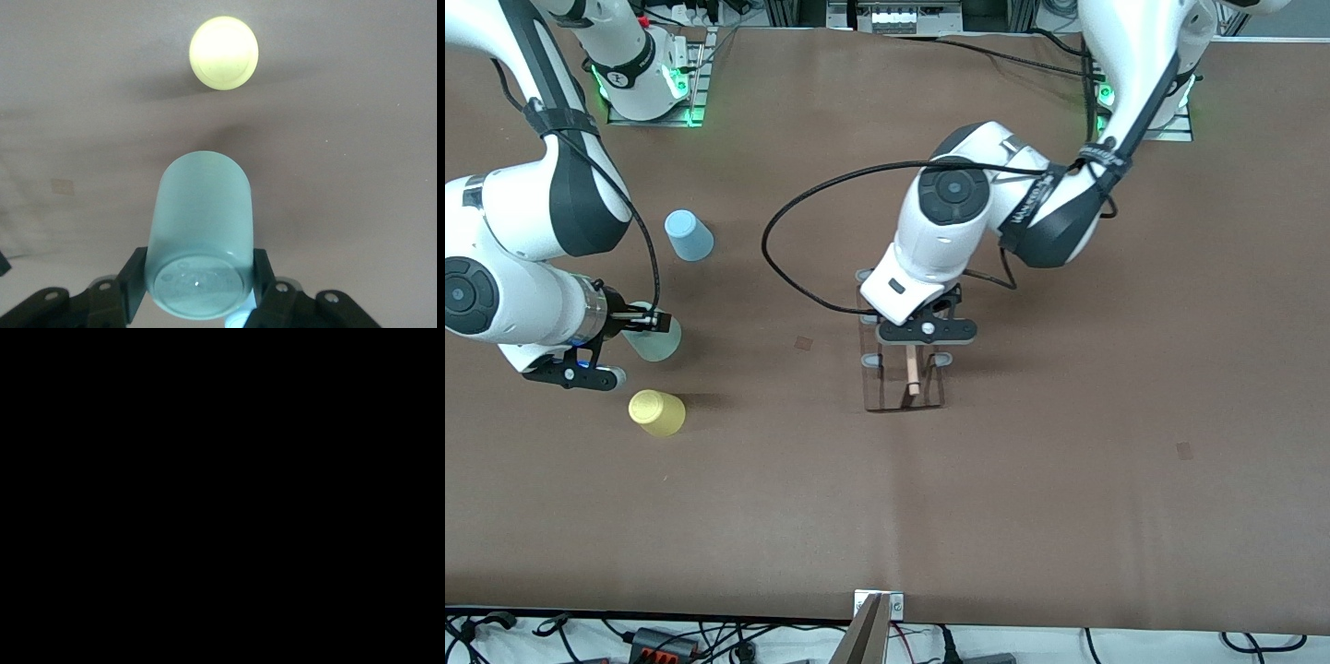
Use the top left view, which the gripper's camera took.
[request] How wide does the yellow cup at x=225, y=53 measure? Measure in cm. Don't use digits.
[reply] six centimetres
[request] Which of these two is further from the camera: the mint green cup at x=203, y=225, the yellow cup at x=225, y=53?
[reply] the yellow cup
[request] Please give distance of the yellow cup at x=225, y=53 from the mint green cup at x=203, y=225. Measure in cm. Don't use digits.
[reply] fourteen centimetres
